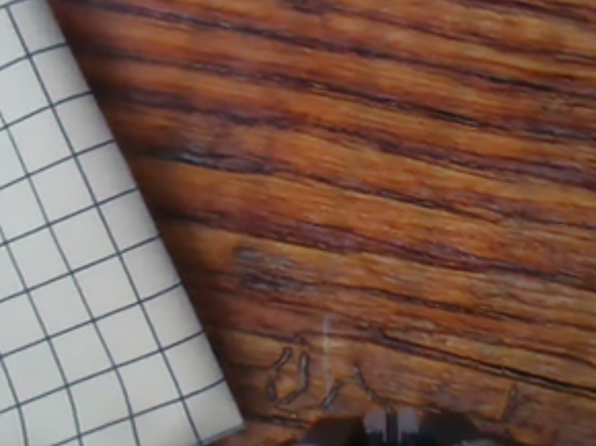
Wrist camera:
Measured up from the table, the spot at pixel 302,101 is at 0.000 m.
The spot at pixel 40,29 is 0.028 m above the table.
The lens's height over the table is 0.417 m.
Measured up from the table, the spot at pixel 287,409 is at 0.000 m.
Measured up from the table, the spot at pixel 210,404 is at 0.018 m.
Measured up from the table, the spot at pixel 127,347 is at 0.017 m.
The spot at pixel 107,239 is 0.023 m above the table.
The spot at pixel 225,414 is 0.016 m above the table.
